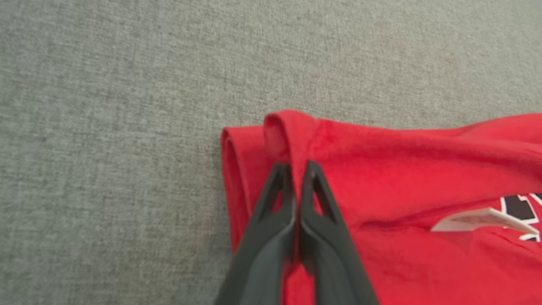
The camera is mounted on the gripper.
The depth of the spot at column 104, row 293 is 10.0 centimeters.
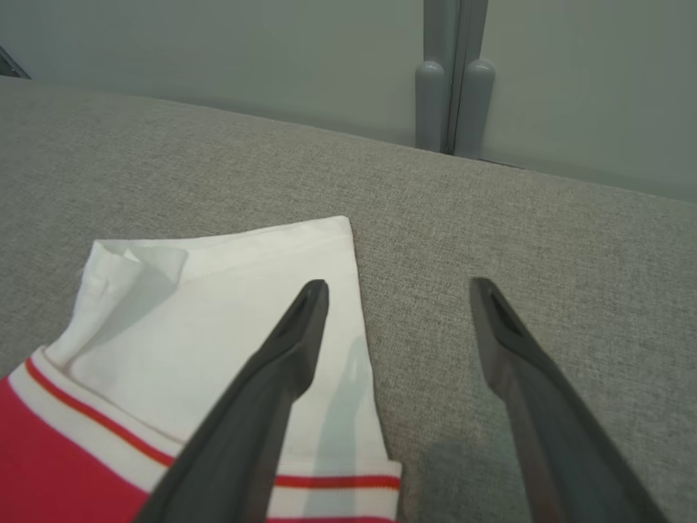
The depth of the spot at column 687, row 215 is 16.6 centimeters.
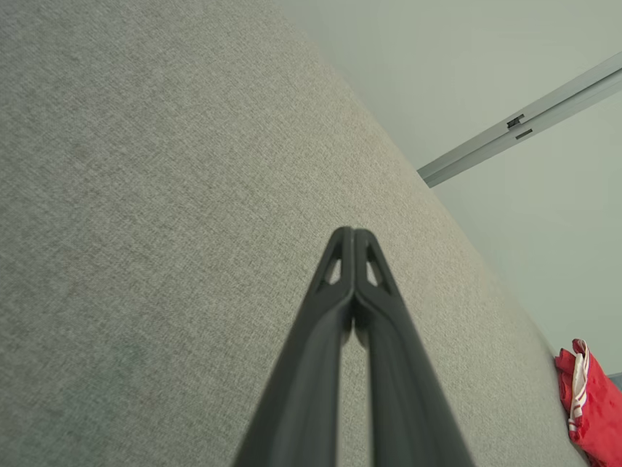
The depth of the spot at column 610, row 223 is 76.6 centimeters.
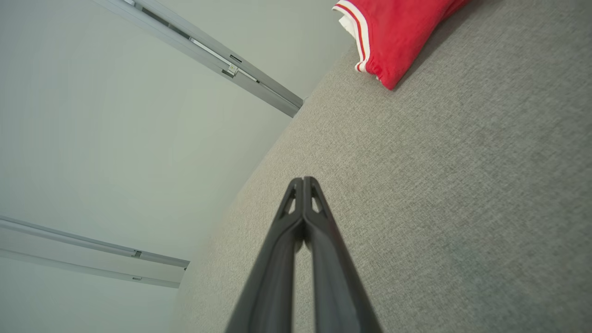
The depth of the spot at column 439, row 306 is 12.5 centimeters.
